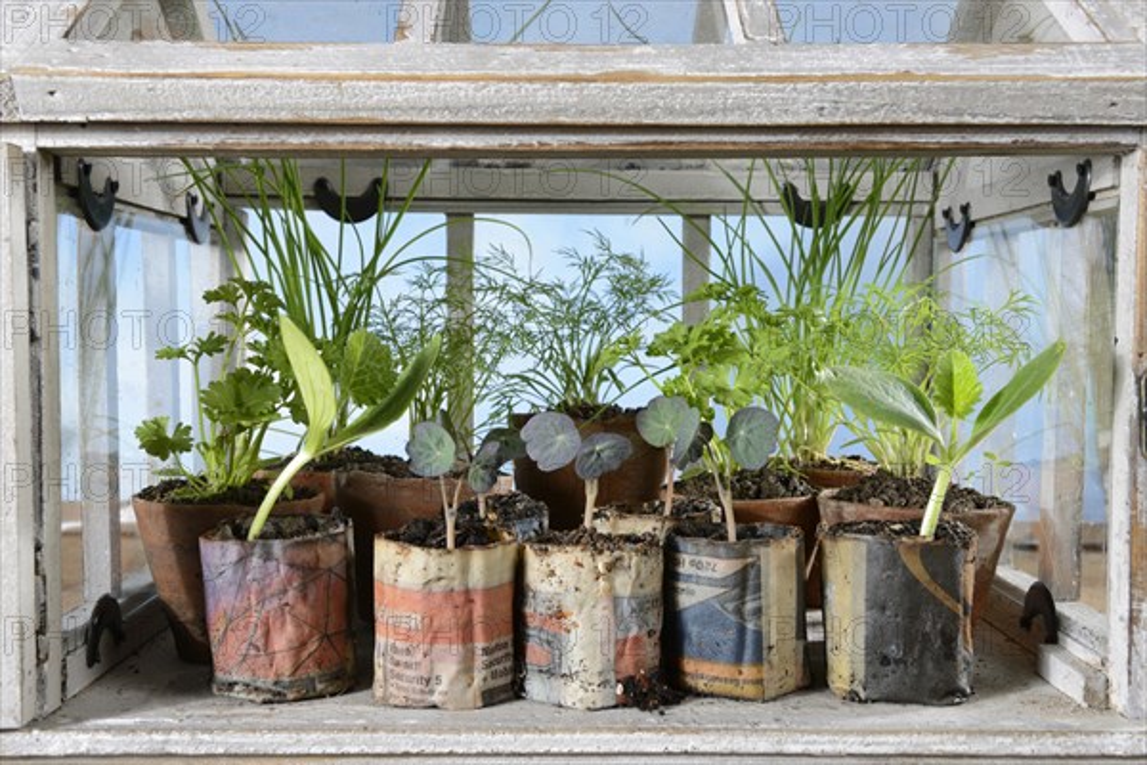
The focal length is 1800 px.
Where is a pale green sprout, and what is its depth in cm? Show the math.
Location: (945, 410)
Edges: (845, 404), (1054, 373)
Span in pixels = sqrt((1054 - 845)^2 + (404 - 373)^2) = 211 px
Actual span: about 9.0 cm
Depth = focal length * actual span / span in pixels = 1800 * 9.0 / 211 = 76.8 cm
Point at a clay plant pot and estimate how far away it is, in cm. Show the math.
Location: (973, 519)
Edges: (819, 498), (1002, 551)
Span in pixels = sqrt((1002 - 819)^2 + (551 - 498)^2) = 191 px
Actual span: about 8.9 cm
Depth = focal length * actual span / span in pixels = 1800 * 8.9 / 191 = 83.9 cm
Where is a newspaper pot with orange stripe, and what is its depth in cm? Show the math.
Location: (280, 609)
Edges: (276, 517), (283, 700)
Span in pixels = sqrt((283 - 276)^2 + (700 - 517)^2) = 183 px
Actual span: about 8.0 cm
Depth = focal length * actual span / span in pixels = 1800 * 8.0 / 183 = 78.7 cm
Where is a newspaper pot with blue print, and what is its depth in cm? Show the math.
Location: (735, 582)
Edges: (738, 410), (738, 697)
Span in pixels = 697 - 410 = 287 px
Actual span: about 12.4 cm
Depth = focal length * actual span / span in pixels = 1800 * 12.4 / 287 = 77.8 cm
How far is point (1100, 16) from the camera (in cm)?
76.1
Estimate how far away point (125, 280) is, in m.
0.92
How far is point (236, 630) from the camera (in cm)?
78.0
